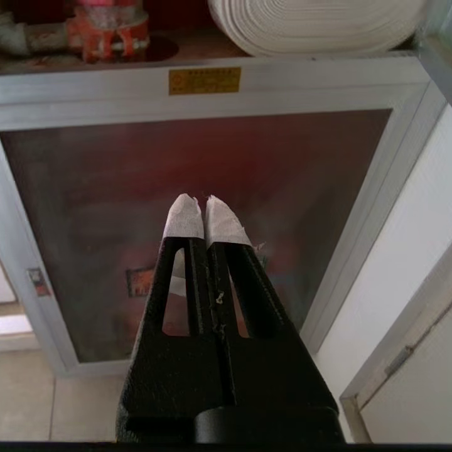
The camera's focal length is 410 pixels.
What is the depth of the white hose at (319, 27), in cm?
53.8
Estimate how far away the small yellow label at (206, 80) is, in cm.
52.7
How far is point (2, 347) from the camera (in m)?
1.281
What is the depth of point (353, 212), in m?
0.717
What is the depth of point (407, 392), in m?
0.769
